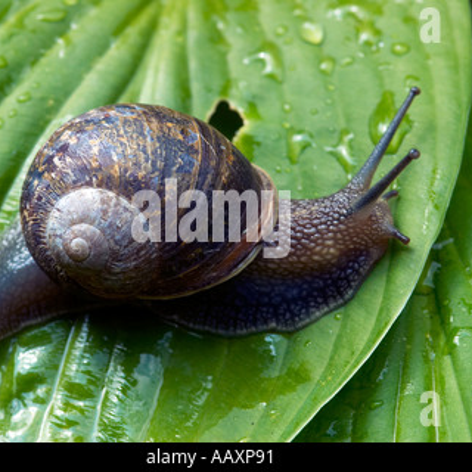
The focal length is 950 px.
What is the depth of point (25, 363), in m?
0.123
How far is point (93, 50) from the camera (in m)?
0.137
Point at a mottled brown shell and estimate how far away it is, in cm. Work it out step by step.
Location: (109, 188)
Endpoints: (21, 208), (272, 188)
Span in the image = sqrt((272 - 21)^2 + (208 - 188)^2) = 252 px
Physical span ≈ 3.1 cm
Depth = focal length * physical span / span in the image = 950 * 3.1 / 252 = 11.7 cm
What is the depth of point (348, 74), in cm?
13.3
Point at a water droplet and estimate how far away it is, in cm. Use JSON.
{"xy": [385, 121], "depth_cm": 12.9}
